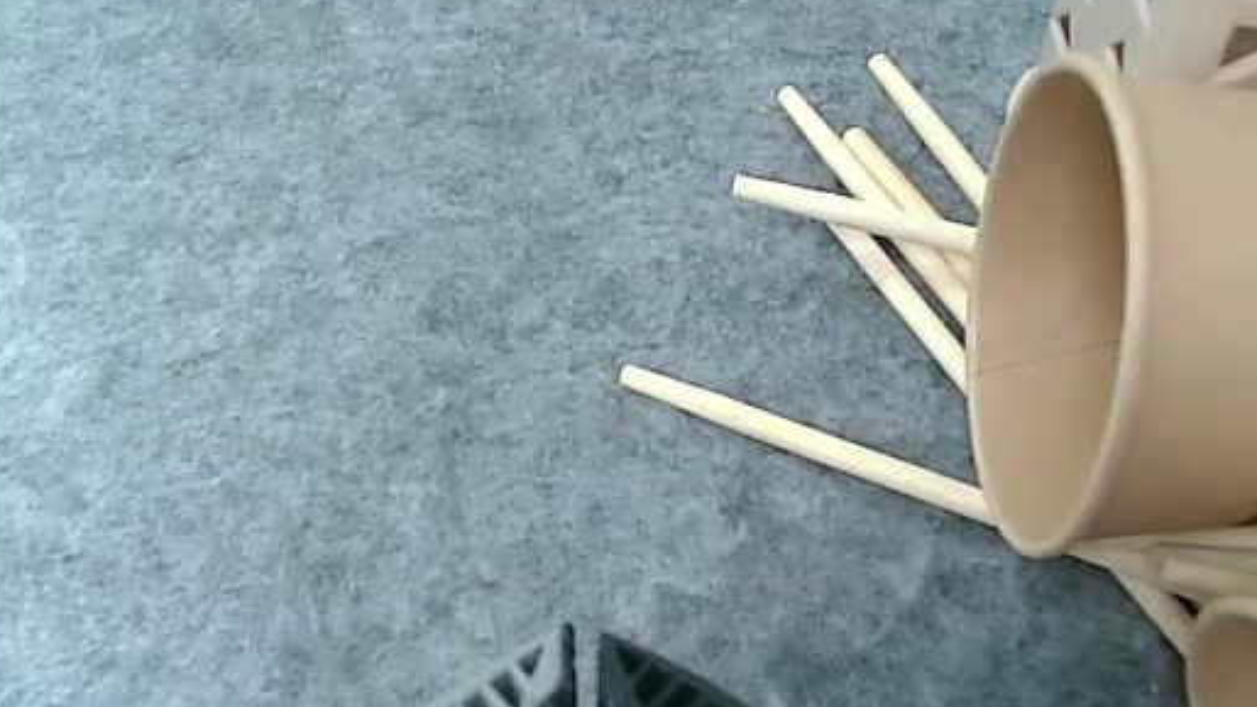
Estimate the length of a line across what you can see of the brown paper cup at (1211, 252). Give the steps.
Real span ≈ 6.1 cm
Endpoints: (1211, 86), (1211, 527)
Span in the image = 527 - 86 = 441 px
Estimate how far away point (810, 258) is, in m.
0.234
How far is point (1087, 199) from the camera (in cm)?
18.4
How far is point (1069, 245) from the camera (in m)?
0.192
